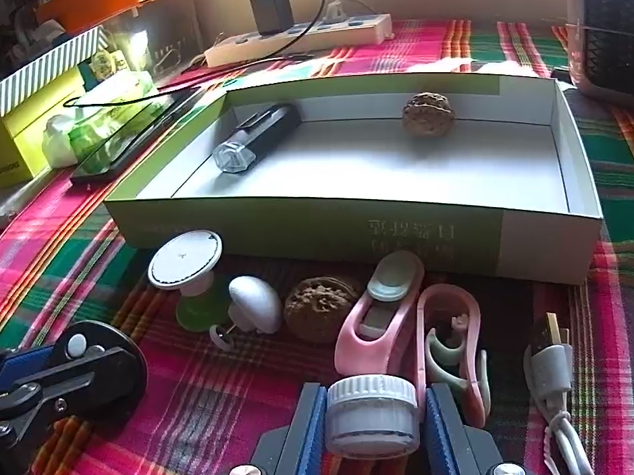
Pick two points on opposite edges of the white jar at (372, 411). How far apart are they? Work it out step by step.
True size ~ 2.4 cm
Endpoints: (372, 374), (372, 459)
Size in the image = 459 - 374 = 85 px
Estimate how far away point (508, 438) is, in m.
0.123
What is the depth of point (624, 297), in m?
0.150
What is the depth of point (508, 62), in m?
0.344
